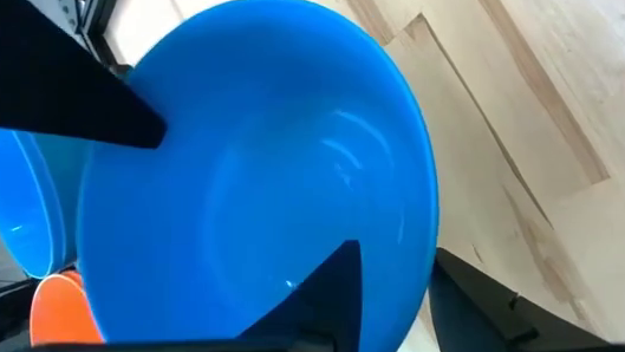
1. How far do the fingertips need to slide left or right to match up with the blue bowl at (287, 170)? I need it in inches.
It comes to 1.6 inches to the left.
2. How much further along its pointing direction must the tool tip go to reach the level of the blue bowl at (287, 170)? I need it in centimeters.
4.8 centimeters along the approach axis.
